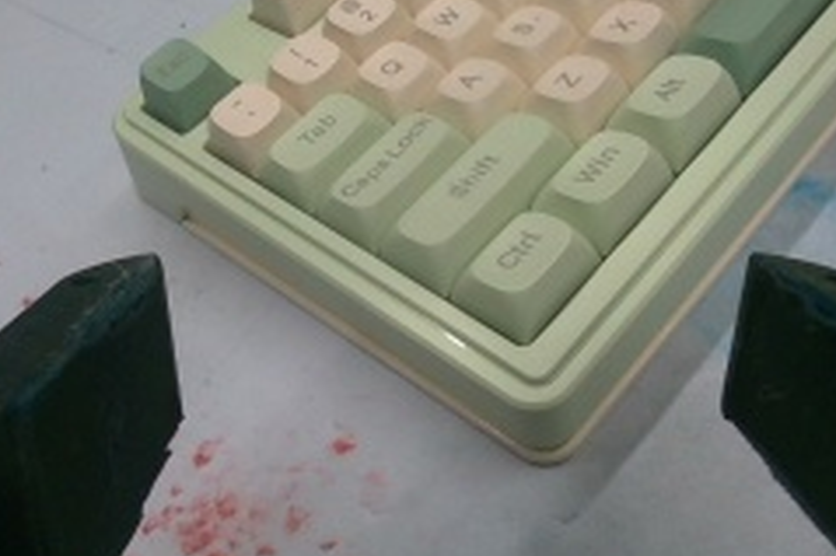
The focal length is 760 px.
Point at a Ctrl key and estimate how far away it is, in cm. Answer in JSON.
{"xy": [529, 271], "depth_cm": 13.2}
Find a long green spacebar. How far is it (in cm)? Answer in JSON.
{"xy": [760, 15], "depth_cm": 15.1}
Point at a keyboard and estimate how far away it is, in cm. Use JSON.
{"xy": [491, 124], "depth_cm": 15.8}
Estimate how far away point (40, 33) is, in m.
0.29
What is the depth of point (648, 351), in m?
0.15
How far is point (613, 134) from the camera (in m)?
0.14
